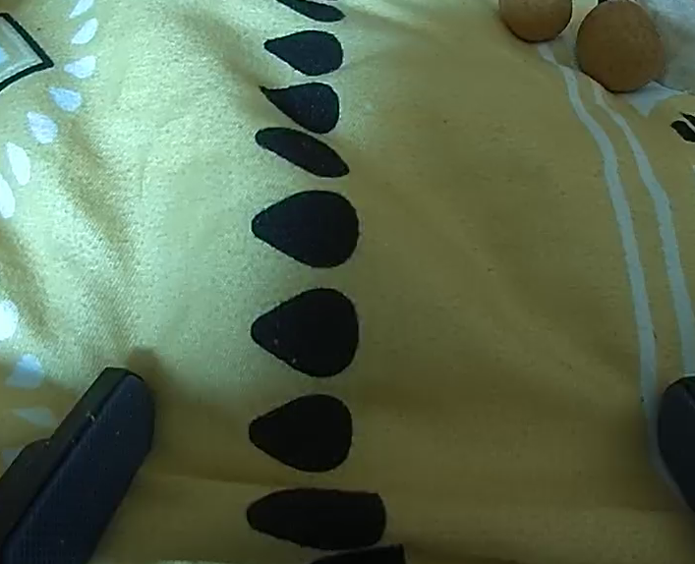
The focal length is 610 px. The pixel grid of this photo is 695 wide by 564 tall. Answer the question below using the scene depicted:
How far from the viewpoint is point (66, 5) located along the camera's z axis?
5.34 inches

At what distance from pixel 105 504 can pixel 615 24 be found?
0.538ft

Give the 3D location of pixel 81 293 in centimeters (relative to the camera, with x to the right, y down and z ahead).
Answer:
(-4.8, 0.3, 10.2)

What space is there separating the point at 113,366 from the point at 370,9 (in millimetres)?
112

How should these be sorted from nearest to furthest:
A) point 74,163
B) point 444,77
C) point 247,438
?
1. point 247,438
2. point 74,163
3. point 444,77

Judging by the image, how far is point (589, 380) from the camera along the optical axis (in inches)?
3.89

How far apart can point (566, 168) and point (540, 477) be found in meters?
0.07

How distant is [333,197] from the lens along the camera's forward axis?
10.9cm

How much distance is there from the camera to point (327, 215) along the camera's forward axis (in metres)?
0.11

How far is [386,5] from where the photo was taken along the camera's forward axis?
151 millimetres

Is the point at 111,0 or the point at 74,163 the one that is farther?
the point at 111,0

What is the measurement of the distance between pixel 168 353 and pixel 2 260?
41 mm

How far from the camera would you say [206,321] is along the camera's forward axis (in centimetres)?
9.8

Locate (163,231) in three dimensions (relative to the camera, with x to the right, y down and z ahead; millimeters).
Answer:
(-33, -8, 105)

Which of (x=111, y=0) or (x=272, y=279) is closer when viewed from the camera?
(x=272, y=279)

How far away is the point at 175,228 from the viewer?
0.10 meters

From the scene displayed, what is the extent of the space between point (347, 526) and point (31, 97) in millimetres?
110

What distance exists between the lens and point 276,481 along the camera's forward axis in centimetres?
8.9

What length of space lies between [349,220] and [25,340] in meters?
0.06

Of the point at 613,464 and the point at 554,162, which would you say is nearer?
the point at 613,464

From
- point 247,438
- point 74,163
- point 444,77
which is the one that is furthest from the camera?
point 444,77

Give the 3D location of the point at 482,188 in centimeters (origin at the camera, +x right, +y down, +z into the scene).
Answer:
(2.7, -1.9, 11.8)

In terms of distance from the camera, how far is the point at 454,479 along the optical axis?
0.291 ft
